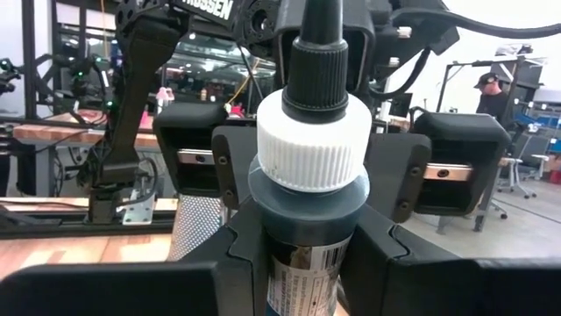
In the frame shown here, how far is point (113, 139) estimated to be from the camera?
1.557 feet

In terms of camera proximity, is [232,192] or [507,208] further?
[507,208]

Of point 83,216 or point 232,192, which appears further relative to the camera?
point 83,216

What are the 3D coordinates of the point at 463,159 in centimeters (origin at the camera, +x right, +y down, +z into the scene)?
(10.2, 0.2, 15.7)

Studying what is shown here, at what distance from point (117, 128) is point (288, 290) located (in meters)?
0.478

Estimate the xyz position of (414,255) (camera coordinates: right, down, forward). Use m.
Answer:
(0.028, 0.021, 0.058)

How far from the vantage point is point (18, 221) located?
0.476 metres

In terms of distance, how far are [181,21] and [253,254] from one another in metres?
0.431

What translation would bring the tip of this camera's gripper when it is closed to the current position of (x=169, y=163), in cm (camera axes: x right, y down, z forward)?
(-7.8, -1.4, 6.6)

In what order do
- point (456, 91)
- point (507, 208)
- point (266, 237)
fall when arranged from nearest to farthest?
1. point (266, 237)
2. point (456, 91)
3. point (507, 208)

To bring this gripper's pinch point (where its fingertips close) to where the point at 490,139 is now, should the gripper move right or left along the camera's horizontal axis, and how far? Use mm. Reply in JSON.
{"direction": "right", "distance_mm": 95}

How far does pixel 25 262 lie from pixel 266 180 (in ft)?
1.762

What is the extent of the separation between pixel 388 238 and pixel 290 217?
0.94 inches

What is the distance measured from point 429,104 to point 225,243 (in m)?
4.407

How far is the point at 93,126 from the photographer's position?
141.1 cm

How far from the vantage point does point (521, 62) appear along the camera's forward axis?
3.000 m

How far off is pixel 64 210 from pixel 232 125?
572mm

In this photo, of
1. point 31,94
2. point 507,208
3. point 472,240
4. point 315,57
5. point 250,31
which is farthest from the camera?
point 507,208

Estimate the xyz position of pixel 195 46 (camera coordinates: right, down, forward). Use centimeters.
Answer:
(-125.5, -161.3, 421.7)

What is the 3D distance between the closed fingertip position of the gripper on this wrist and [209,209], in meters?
0.287

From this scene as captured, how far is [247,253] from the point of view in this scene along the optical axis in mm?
61

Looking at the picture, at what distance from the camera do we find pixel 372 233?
0.229 feet

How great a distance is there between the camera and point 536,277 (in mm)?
36

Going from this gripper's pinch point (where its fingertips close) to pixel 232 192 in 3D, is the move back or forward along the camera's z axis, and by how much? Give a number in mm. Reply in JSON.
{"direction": "forward", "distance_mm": 50}

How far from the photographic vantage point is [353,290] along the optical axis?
79mm

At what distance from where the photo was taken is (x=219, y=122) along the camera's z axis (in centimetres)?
15.8

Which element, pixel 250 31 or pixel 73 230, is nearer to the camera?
pixel 250 31
